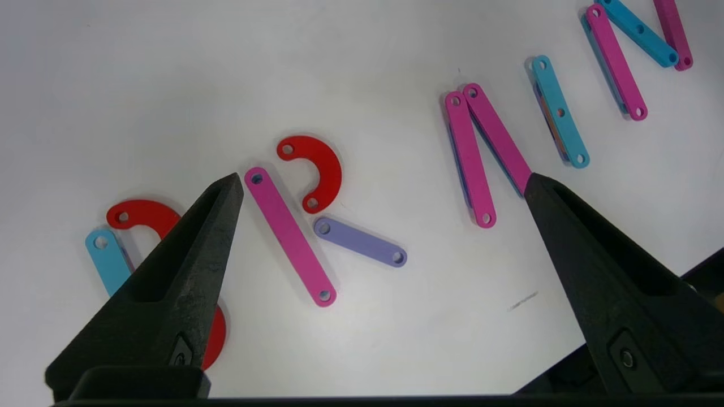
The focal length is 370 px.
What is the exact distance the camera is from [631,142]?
387mm

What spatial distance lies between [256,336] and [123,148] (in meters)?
0.19

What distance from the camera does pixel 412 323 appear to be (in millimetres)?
332

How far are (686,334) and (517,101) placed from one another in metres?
0.33

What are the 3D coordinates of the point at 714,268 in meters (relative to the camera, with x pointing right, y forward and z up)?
(0.402, 0.408, -0.076)

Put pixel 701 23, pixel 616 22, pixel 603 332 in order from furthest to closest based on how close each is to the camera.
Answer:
1. pixel 701 23
2. pixel 616 22
3. pixel 603 332

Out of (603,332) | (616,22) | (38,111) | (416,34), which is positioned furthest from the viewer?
(616,22)

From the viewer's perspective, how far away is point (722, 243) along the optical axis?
0.41m

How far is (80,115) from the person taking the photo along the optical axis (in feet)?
0.93

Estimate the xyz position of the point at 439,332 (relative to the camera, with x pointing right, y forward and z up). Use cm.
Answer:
(7.5, 33.7, -12.2)

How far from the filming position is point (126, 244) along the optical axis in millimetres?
286

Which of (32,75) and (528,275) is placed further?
(528,275)

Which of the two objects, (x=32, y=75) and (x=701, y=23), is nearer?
(x=32, y=75)

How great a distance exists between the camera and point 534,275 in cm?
35.9

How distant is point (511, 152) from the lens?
34.5 cm

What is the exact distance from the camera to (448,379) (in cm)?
33.7

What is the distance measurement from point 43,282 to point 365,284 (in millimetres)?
251

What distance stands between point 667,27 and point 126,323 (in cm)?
54.7

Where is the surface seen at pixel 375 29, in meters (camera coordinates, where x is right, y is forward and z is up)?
(0.016, 0.334, 0.157)

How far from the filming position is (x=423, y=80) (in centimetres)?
34.1

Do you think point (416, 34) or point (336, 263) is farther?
point (416, 34)

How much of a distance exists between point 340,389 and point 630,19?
475mm

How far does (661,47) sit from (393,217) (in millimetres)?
352
